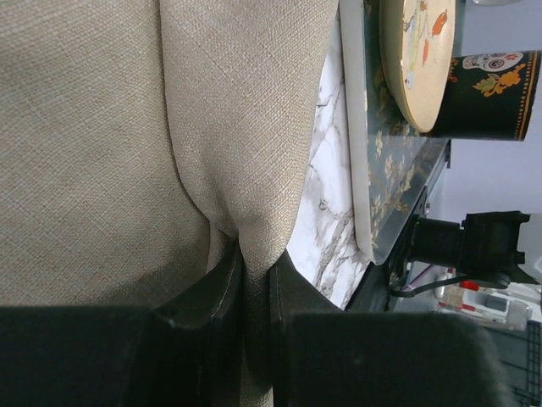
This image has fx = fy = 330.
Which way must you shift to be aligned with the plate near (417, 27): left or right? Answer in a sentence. To center on the plate, the arm must translate right.
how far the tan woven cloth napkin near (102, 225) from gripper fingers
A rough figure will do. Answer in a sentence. Measured at the fingertips, my distance to the tan woven cloth napkin is 66 millimeters.
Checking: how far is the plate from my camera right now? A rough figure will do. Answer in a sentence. Seen from the camera, the plate lies at a depth of 313 millimeters.
